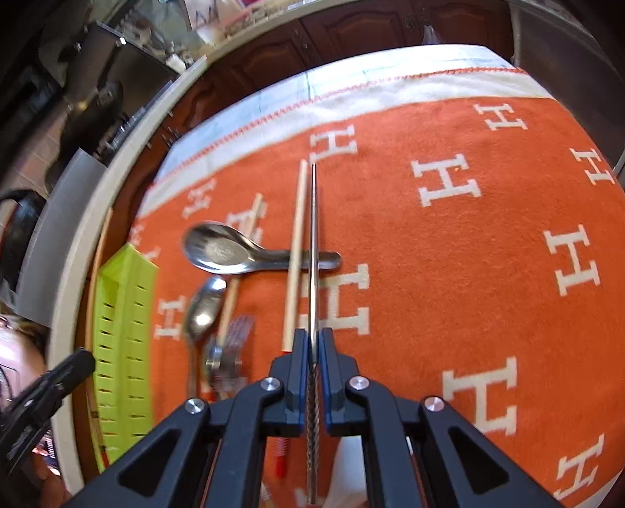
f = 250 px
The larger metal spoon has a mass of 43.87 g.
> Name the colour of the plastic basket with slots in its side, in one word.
Green
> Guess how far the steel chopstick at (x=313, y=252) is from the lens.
15.3 cm.
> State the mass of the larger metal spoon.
The larger metal spoon has a mass of 43.87 g.
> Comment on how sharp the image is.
The image is somewhat soft, with blur on some of the cutlery at the left.
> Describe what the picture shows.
A dark two-fingered gripper holds a metal chopstick above an orange cloth patterned with white H shapes, with spoons, a fork, other sticks and a green basket on the left and a kitchen counter behind.
